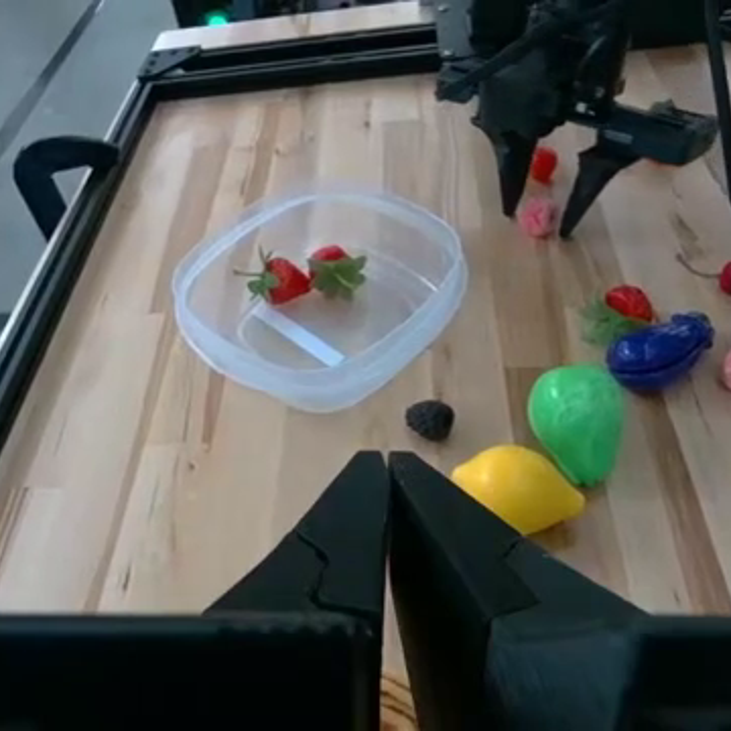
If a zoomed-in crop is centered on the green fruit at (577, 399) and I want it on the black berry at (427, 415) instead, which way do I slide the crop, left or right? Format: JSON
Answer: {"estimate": "left"}
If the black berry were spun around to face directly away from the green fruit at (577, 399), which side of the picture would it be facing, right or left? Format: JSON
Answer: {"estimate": "left"}
